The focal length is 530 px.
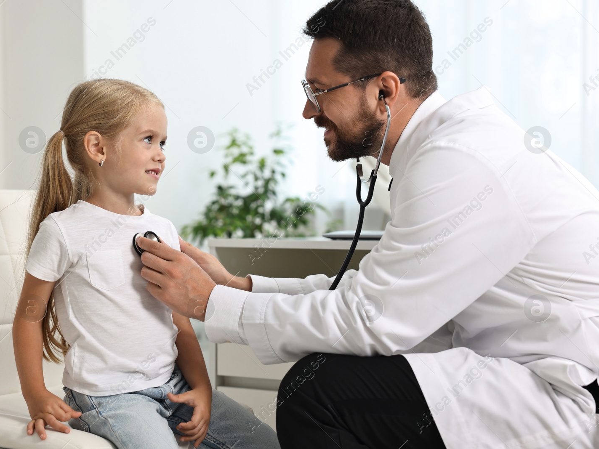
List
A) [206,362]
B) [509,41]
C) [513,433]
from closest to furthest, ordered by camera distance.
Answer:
[513,433]
[206,362]
[509,41]

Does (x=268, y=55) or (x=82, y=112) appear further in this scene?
(x=268, y=55)

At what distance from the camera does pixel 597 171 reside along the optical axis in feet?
7.19

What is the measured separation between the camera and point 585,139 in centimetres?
218

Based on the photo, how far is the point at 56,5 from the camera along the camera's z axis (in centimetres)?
207

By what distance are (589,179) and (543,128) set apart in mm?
286

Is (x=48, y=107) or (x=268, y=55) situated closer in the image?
(x=48, y=107)

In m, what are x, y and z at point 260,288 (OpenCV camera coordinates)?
(-0.08, 0.14, 1.13)

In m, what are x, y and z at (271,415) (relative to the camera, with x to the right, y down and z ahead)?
(-0.08, 0.51, 1.43)

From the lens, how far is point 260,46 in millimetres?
2993

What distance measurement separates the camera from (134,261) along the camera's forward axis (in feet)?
2.85

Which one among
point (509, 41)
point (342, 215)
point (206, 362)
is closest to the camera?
point (206, 362)

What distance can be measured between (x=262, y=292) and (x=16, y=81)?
1.69m

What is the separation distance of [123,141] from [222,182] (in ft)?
6.77

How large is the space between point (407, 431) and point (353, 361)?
130mm

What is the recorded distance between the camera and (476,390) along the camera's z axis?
0.80 meters

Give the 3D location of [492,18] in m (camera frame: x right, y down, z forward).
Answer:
(0.85, -0.91, 2.37)

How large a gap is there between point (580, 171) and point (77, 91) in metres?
2.01

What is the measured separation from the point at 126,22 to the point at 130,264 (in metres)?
1.73

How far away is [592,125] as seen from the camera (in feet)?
7.13

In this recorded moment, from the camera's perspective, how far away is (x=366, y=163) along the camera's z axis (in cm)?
155

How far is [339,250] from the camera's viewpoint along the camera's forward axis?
1.43 metres

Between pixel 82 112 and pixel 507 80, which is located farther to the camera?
pixel 507 80
